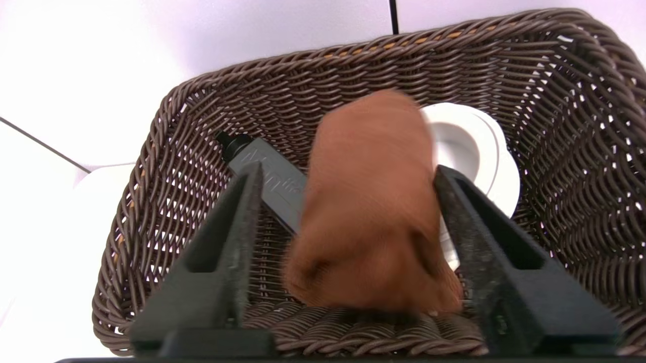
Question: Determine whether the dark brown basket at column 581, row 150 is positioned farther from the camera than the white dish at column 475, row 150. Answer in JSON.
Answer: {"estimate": false}

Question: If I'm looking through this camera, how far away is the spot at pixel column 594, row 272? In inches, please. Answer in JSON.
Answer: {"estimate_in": 6.7}

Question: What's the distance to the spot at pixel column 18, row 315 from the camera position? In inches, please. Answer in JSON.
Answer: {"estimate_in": 12.6}

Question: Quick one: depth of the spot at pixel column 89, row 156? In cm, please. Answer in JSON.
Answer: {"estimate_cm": 38.4}

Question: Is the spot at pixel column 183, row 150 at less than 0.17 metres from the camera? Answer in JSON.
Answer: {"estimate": false}

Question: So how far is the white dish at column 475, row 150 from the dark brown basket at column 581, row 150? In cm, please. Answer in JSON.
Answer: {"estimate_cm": 5.6}

